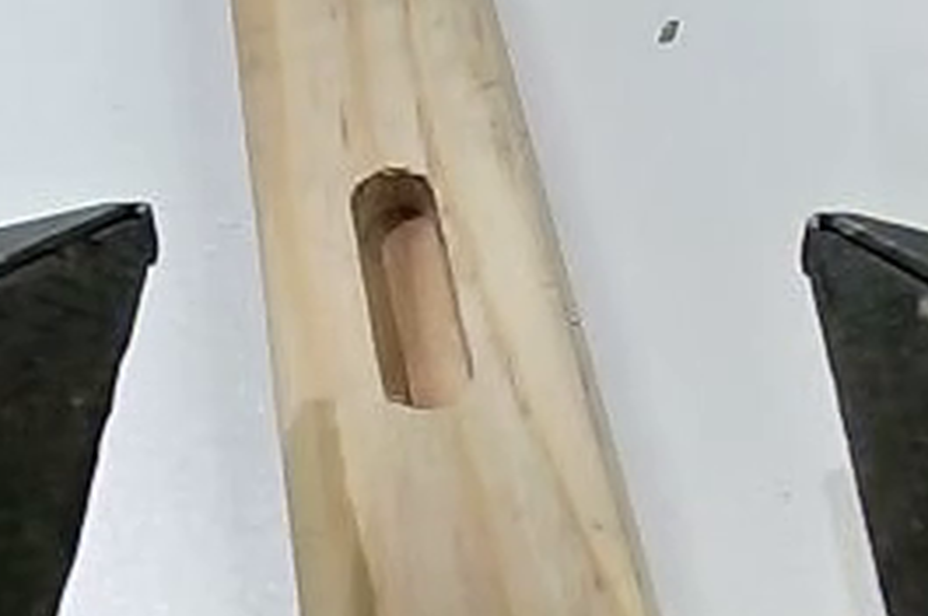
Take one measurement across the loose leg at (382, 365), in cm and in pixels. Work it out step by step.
Physical size ≈ 3.8 cm
Opposite edges: (274, 386), (581, 329)
Size in pixels = √((581 − 274)² + (386 − 329)²) = 312 px
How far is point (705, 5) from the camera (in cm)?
18.0
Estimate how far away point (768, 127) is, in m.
0.17
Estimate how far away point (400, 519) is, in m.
0.12
